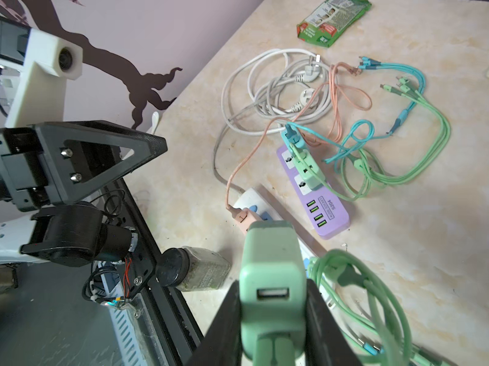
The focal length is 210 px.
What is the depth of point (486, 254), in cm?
23.4
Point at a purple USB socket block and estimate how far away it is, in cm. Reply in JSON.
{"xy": [321, 202], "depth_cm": 29.5}
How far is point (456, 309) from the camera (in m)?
0.23
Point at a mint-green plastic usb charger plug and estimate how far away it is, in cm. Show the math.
Location: (272, 277)
Edge pixels: (239, 293), (306, 293)
Size in pixels = 306 − 239 = 67 px
Real size ≈ 2.5 cm
Depth = focal length × real size ÷ size in pixels = 210 × 2.5 ÷ 67 = 7.8 cm
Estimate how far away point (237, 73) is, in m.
0.54
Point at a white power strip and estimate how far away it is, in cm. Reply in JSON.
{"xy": [251, 201], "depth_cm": 33.8}
